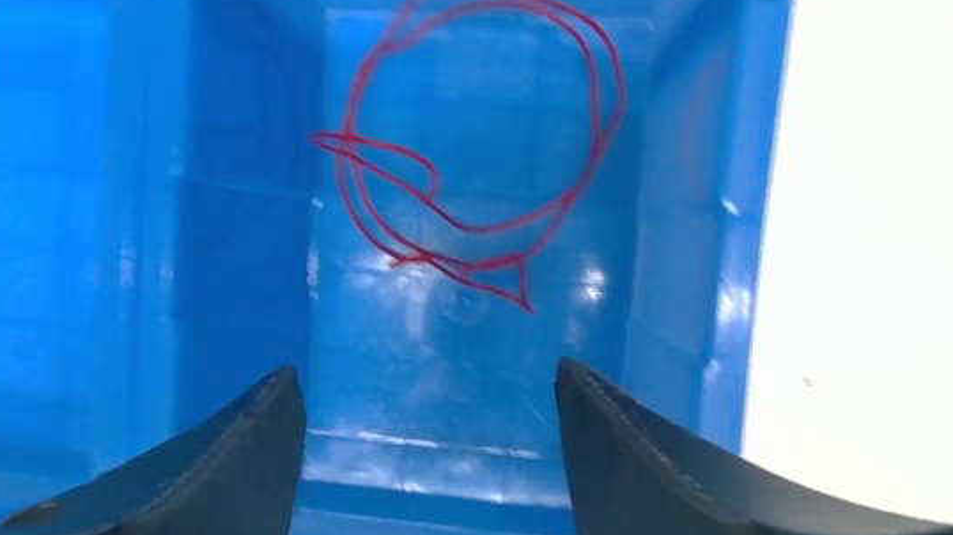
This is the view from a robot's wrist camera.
Prompt: How far from the camera would you say the blue bin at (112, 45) is? [centimeters] Answer in JSON.
Response: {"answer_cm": 17.0}

Prompt: The blue bin on the left side of the tool? Answer in JSON.
Response: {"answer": true}

